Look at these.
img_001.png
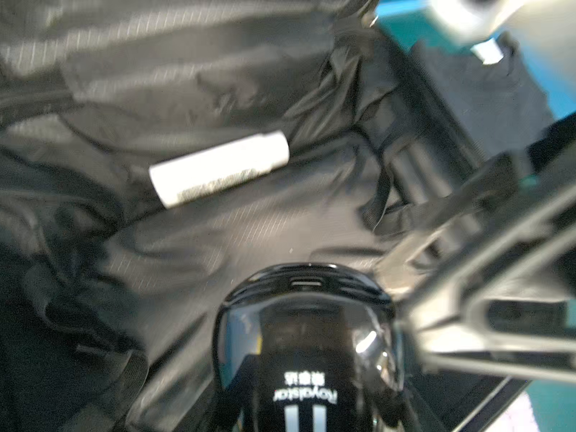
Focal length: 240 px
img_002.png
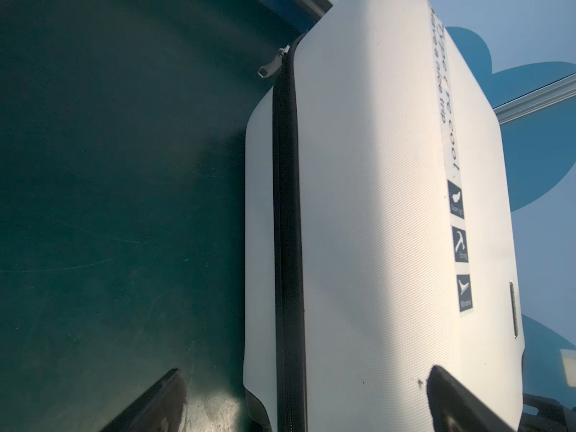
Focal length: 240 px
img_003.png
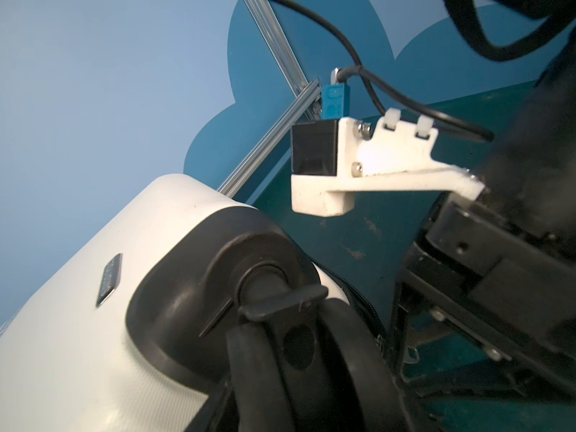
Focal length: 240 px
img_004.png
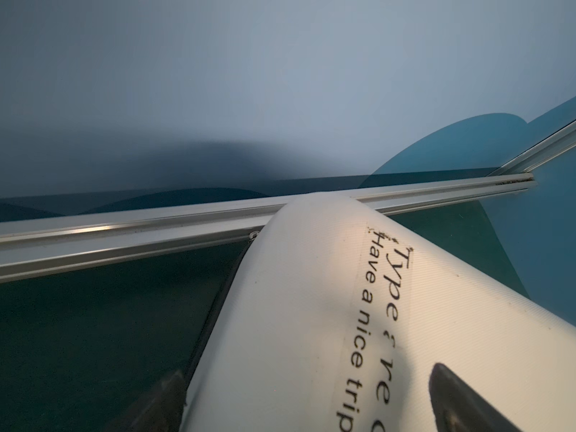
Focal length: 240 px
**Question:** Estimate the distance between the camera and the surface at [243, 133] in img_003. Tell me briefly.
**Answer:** Looks like 24.1 inches.

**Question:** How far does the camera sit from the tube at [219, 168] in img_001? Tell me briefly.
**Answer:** That's 10.0 inches.

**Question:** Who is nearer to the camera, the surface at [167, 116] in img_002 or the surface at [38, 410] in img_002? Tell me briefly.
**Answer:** The nearer one is the surface at [38, 410] in img_002.

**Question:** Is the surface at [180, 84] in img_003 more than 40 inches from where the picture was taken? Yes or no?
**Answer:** no

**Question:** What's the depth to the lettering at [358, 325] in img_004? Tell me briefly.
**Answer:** Its depth is about 3.8 inches.

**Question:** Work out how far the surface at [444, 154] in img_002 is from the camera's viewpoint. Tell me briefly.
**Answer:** The depth is 5.5 inches.

